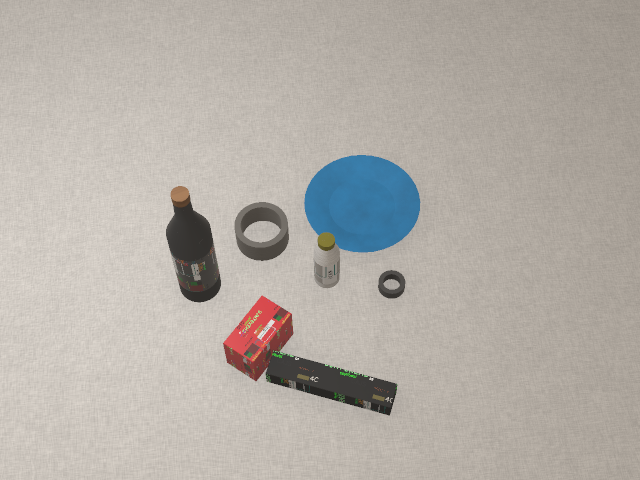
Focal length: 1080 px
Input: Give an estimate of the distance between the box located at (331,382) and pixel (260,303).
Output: The distance is about 0.18 m.
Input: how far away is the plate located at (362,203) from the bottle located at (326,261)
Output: Somewhere around 0.21 m.
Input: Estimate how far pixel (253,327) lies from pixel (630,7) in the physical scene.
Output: Best guess: 1.11 m.
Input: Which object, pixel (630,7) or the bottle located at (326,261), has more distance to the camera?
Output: It's pixel (630,7).
